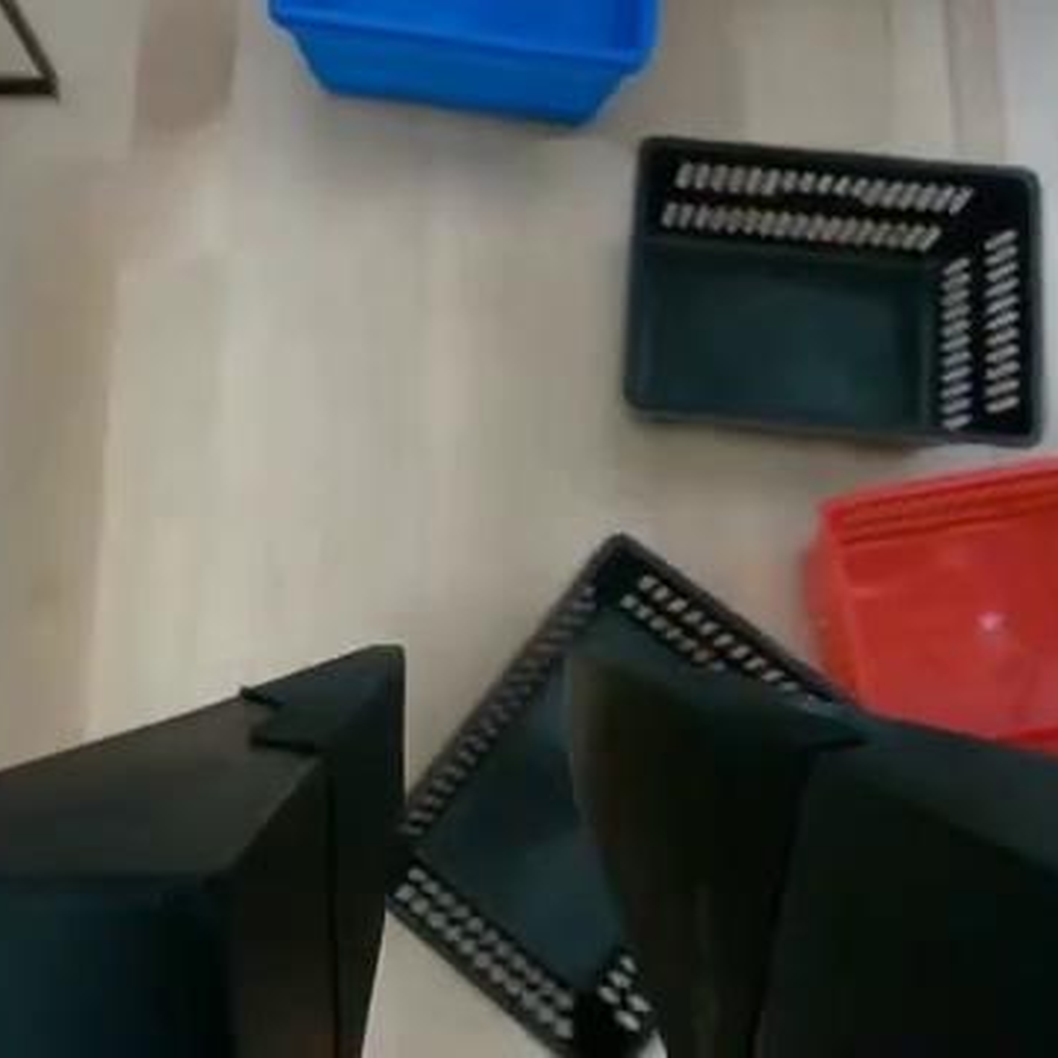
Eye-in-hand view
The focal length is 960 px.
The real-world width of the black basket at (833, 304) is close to 11 centimetres.
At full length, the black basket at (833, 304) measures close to 16 centimetres.
